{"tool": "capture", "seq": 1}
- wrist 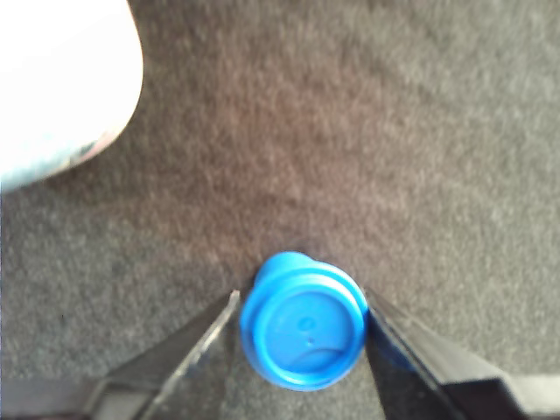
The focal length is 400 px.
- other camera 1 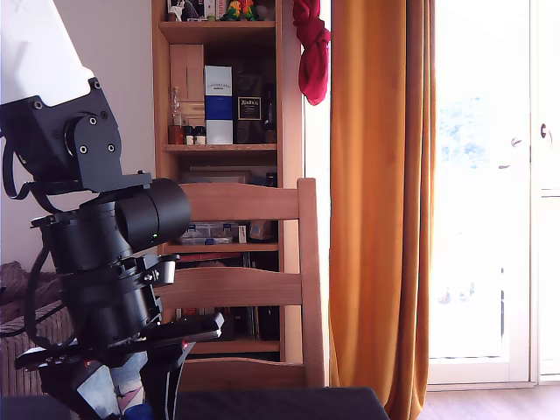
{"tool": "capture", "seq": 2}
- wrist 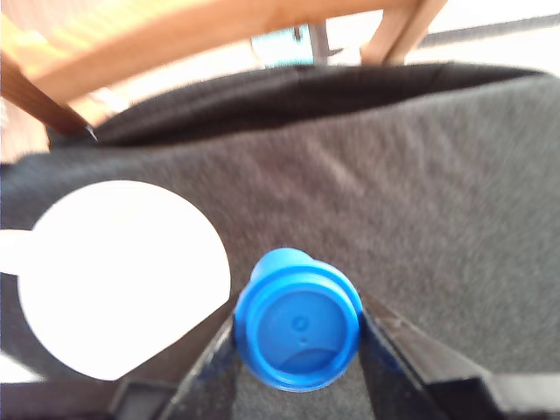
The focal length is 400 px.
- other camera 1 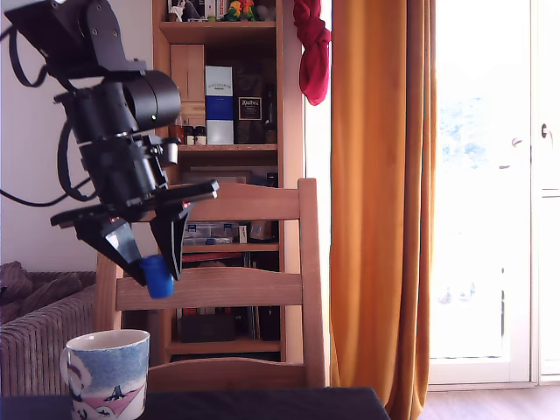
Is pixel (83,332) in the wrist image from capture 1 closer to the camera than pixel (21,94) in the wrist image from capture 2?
Yep

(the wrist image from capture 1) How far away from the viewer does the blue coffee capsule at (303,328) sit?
10.8 cm

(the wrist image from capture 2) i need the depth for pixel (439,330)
27.5 cm

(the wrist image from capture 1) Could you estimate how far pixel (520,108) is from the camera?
15.3 cm

